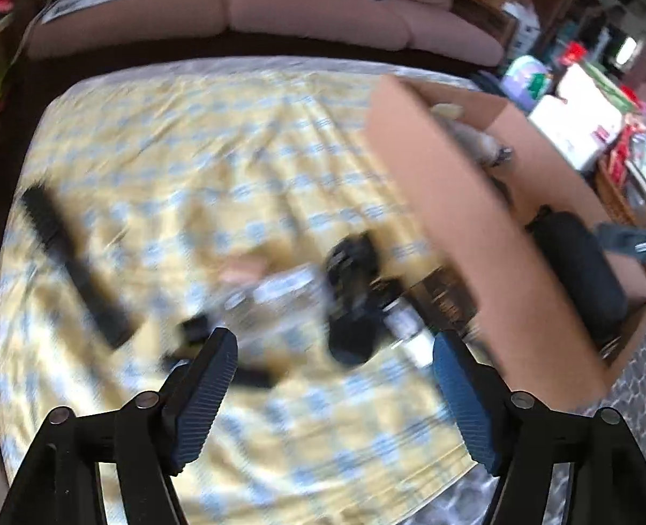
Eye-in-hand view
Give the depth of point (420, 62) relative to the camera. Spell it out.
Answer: one thousand sixty millimetres
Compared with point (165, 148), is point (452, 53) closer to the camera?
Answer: no
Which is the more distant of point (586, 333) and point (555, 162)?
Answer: point (555, 162)
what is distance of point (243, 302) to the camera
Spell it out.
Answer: two hundred millimetres
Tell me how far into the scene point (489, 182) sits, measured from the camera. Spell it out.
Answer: two hundred thirty-three millimetres
